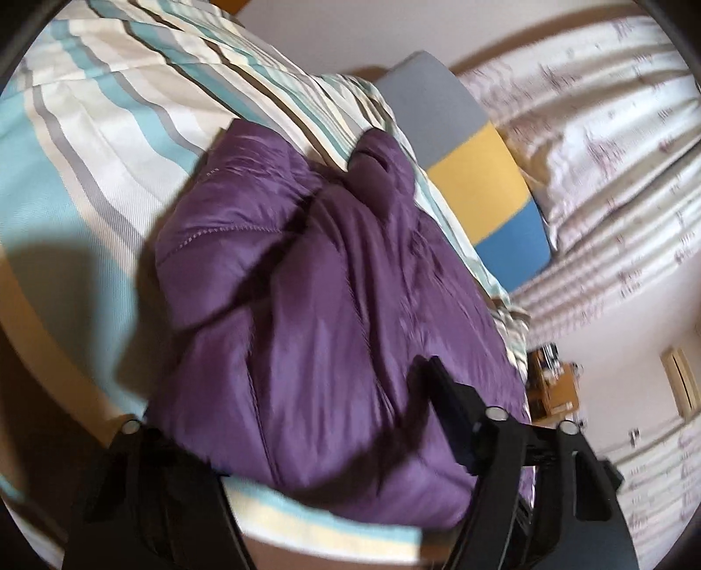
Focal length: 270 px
Prompt: Which is farther from the spot the photo was taken from, pixel (172, 394) or pixel (548, 265)? Use a full sentence.
Response: Out of pixel (172, 394) and pixel (548, 265), the one further from the camera is pixel (548, 265).

Prompt: Which has the larger depth value, pixel (270, 391) or pixel (417, 155)? Use a full sentence.
Response: Between pixel (417, 155) and pixel (270, 391), the one that lies farther from the camera is pixel (417, 155).

Prompt: Pixel (292, 294): more than 7 inches from the lens or not? Return a boolean.
Response: False

Prompt: Need depth of pixel (359, 308) from the camera. Use a full sentence.
Response: Pixel (359, 308) has a depth from the camera of 4.6 inches.

Prompt: please estimate depth for pixel (320, 438)
Use a full sentence.
Response: Pixel (320, 438) has a depth from the camera of 3.3 inches.

Prompt: Judging from the image, how far is pixel (548, 265) from pixel (172, 394)? Use a full sentence.
Response: The distance from pixel (548, 265) to pixel (172, 394) is 61.6 inches.

Prompt: Measure the straight-line distance from pixel (292, 294) to pixel (320, 438). Use a full sentence.
Response: Going straight from pixel (292, 294) to pixel (320, 438) covers 2.0 inches.

